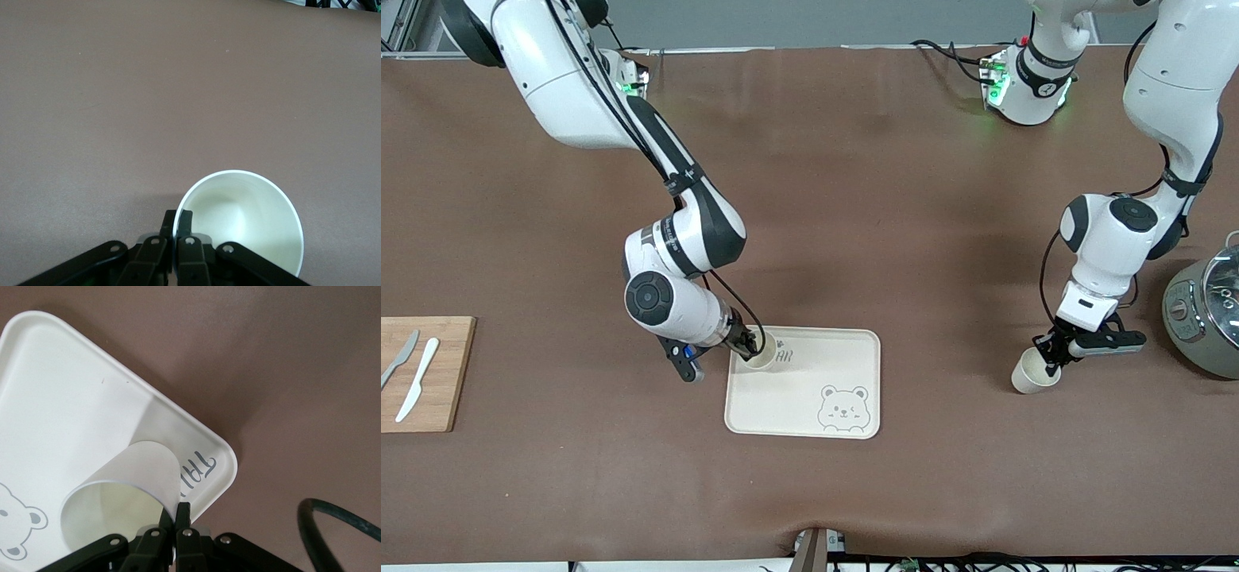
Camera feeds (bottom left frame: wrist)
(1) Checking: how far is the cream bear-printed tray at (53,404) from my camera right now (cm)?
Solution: Roughly 20.2 cm.
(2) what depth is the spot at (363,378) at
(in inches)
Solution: Maybe 7.2 in.
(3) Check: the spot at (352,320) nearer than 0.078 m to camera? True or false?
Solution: False.
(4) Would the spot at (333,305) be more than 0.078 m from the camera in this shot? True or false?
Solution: True.
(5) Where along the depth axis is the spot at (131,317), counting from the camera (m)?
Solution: 0.176 m, roughly.
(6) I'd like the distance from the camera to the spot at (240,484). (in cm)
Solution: It's 22.4 cm away.
